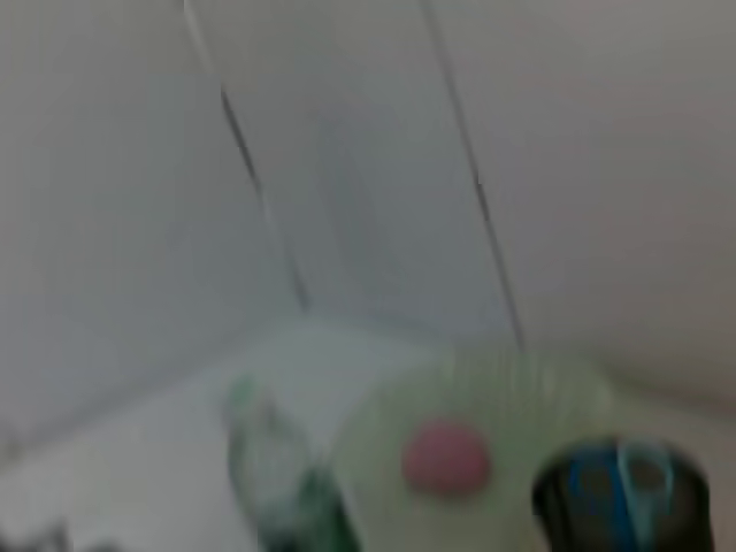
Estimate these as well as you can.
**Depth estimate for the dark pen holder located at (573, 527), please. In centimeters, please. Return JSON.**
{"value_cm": 33.2}

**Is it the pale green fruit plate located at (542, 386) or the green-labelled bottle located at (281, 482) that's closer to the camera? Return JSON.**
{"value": "green-labelled bottle"}

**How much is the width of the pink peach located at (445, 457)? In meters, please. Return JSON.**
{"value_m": 0.064}

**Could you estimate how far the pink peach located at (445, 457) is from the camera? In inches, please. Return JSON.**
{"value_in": 19.8}

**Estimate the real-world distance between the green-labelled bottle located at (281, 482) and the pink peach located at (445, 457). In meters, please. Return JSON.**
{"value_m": 0.148}

